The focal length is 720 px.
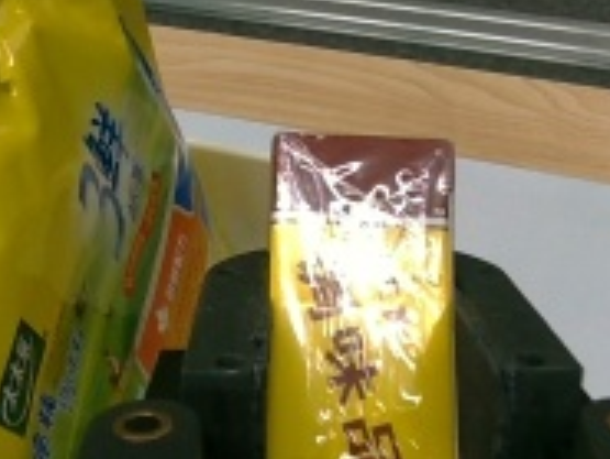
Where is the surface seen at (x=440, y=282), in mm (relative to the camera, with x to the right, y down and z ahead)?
(17, 7, 93)

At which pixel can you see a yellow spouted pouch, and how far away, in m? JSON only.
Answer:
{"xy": [34, 232], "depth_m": 0.125}

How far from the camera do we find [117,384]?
156mm

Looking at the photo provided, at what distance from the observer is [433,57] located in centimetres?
119.5

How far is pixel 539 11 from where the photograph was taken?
121.3cm

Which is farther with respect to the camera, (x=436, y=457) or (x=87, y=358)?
(x=87, y=358)

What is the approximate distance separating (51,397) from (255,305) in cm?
6.0

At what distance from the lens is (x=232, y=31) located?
1239 millimetres

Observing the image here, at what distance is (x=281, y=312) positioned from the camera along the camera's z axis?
0.091 meters

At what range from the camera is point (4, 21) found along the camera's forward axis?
13.3 cm

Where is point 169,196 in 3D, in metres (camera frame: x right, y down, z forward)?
(-0.036, -0.009, 0.189)

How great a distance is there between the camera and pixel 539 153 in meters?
0.376

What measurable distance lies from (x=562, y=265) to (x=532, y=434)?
26.4 centimetres

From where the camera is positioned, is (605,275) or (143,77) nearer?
(143,77)

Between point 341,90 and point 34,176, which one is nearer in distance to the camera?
point 34,176

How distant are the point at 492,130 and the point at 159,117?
0.244m

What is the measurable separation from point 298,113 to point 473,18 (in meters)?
0.899

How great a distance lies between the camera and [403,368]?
89 mm
